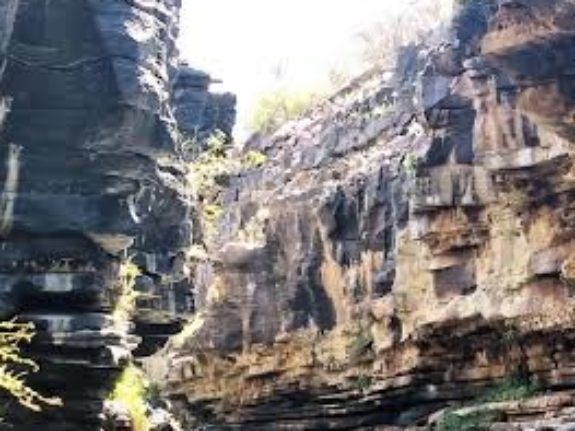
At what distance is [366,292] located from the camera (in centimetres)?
4670

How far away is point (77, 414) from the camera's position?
26.5m

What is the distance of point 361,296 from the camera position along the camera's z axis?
46871 millimetres

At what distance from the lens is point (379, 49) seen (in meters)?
71.4

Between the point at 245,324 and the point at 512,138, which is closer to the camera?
the point at 512,138

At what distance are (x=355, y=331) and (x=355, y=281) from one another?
2.32m

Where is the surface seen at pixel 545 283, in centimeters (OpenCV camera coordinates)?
(882, 235, 3646)

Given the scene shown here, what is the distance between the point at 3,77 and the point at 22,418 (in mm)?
9521

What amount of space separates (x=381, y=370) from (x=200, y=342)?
12.3 m

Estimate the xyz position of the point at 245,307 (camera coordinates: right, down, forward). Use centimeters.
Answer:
(-208, 457, 5208)

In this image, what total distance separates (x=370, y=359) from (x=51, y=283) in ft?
68.6

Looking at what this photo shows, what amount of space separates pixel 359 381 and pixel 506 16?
2848cm

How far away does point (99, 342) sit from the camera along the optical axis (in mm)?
26572

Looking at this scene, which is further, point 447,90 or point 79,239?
point 447,90

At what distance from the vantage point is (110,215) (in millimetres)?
28745

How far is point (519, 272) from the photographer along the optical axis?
1467 inches

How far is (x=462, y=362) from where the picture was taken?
41.1 metres

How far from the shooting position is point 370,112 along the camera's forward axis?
53.0m

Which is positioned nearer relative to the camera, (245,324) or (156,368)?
(245,324)

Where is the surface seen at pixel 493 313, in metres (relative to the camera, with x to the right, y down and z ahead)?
(7.31, 3.53, 37.81)

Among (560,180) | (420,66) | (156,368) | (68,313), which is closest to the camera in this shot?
(68,313)

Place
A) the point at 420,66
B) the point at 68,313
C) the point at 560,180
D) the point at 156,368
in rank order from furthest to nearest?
the point at 156,368, the point at 420,66, the point at 560,180, the point at 68,313

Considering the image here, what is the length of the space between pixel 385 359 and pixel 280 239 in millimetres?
9879
